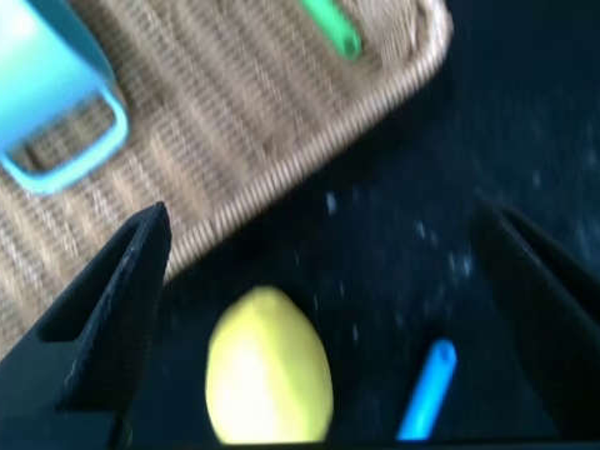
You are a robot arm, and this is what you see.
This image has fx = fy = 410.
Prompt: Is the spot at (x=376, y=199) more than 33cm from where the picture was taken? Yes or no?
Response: no

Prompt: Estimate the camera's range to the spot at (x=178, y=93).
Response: 22.9cm

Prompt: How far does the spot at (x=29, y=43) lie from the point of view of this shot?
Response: 15.5cm

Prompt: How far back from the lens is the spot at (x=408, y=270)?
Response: 24.6cm

